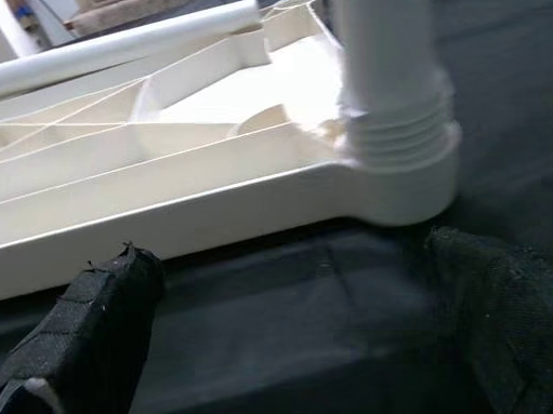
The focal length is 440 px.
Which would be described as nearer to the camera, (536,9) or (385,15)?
(385,15)

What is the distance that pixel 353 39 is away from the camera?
14.6 centimetres

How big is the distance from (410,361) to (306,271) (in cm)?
5.2

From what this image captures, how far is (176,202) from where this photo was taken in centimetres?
16.2

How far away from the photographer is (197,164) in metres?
0.19

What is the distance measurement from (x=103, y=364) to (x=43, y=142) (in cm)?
22.3

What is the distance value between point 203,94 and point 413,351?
0.28 meters

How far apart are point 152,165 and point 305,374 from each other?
103mm

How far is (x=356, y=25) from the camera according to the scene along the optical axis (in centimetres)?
14.3

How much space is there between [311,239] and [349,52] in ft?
0.25

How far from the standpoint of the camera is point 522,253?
0.08m

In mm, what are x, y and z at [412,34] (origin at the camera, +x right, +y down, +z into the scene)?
(44, -55, 141)

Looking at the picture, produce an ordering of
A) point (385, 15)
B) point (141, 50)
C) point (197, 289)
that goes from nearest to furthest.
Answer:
1. point (385, 15)
2. point (197, 289)
3. point (141, 50)

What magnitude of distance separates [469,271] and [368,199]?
90mm

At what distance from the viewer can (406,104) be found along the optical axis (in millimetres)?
152

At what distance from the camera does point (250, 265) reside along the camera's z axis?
0.18 meters

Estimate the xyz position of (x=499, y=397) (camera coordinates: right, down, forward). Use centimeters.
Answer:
(3.9, 3.3, 7.7)

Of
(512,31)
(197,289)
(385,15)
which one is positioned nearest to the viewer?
(385,15)

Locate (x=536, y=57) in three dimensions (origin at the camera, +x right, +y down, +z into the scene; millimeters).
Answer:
(155, -89, 264)

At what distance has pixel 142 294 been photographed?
8.8cm

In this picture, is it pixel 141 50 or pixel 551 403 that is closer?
pixel 551 403

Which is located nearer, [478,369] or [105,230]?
[478,369]

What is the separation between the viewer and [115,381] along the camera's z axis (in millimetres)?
76
